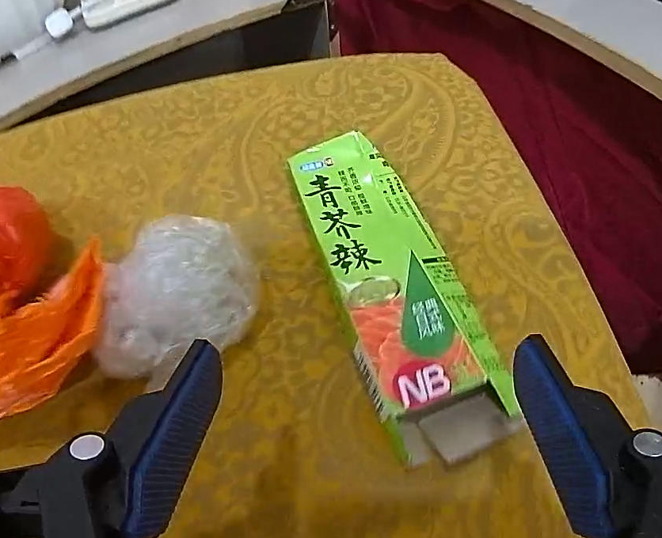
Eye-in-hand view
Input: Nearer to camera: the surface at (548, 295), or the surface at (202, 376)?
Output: the surface at (202, 376)
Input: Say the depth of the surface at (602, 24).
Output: 31.8 cm
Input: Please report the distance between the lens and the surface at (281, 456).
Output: 18.3 cm
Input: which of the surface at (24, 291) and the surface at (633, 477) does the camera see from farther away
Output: the surface at (24, 291)
